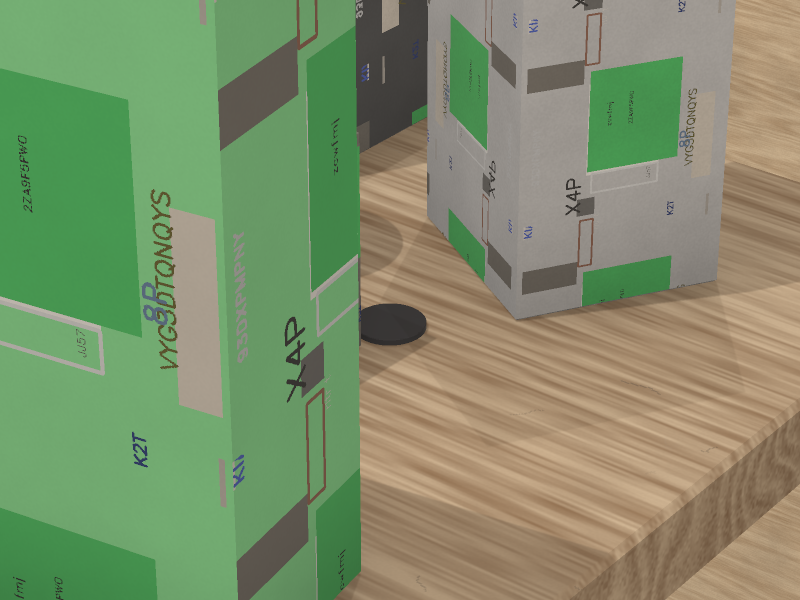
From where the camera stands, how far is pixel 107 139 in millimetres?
531

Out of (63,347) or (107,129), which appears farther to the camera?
(63,347)

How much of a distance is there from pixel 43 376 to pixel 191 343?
0.045m

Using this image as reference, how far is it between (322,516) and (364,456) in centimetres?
7.4

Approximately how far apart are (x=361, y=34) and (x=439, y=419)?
16.8 centimetres

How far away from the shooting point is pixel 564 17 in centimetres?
69.3

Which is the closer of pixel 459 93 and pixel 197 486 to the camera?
pixel 197 486

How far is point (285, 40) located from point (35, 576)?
152 millimetres

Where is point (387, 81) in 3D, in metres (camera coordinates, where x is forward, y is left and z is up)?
(0.828, 0.004, 0.071)

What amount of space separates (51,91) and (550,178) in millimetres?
217

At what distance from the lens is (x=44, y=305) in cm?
56.2

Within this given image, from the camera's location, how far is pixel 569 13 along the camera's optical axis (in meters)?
0.693

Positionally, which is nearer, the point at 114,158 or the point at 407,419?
the point at 114,158

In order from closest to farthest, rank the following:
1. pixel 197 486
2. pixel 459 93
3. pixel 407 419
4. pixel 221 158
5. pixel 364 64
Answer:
pixel 221 158 < pixel 197 486 < pixel 407 419 < pixel 459 93 < pixel 364 64

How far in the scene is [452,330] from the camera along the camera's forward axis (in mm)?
731

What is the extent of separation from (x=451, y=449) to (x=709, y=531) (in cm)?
7.1

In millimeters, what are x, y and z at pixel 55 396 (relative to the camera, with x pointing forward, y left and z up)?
(573, 77, -22)

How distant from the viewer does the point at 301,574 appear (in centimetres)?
59.9

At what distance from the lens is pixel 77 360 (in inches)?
22.21

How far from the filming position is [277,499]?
22.76 inches

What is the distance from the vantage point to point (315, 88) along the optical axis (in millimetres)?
547

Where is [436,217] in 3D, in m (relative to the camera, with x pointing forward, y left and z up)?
(0.783, -0.011, 0.025)

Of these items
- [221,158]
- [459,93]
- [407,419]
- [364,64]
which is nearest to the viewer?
[221,158]
